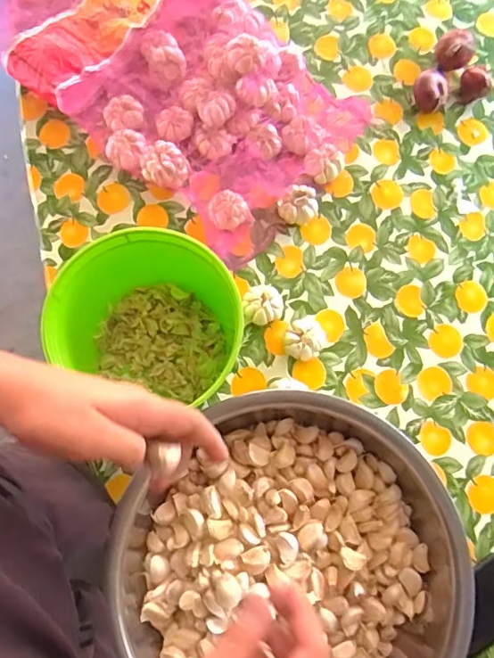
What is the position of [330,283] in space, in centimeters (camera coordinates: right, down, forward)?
(12.0, -6.5, 74.4)

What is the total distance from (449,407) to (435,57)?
554mm

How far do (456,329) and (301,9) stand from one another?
1.921ft

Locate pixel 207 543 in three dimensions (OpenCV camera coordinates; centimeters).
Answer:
(-4.4, 24.0, 58.0)

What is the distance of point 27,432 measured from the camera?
330mm

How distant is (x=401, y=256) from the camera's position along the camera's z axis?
2.492ft

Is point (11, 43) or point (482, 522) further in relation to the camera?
point (11, 43)

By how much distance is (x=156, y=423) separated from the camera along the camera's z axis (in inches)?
14.70

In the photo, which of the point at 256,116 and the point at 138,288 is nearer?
the point at 138,288

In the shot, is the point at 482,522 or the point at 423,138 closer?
the point at 482,522

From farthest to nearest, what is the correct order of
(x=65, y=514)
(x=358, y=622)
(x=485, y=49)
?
(x=485, y=49), (x=358, y=622), (x=65, y=514)

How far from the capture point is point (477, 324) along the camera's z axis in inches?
29.03

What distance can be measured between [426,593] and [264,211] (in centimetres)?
54.2

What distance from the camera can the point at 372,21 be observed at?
2.844ft

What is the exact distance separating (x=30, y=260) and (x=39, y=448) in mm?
1246

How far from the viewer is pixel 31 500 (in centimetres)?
45.3

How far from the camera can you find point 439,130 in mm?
812

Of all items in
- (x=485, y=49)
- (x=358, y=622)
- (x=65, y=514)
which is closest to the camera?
(x=65, y=514)

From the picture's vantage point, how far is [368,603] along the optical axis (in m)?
0.583

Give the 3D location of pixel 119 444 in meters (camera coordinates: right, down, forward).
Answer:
(-0.084, 0.075, 0.339)

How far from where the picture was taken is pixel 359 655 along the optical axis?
0.568 metres

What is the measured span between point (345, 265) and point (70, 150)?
0.449 meters
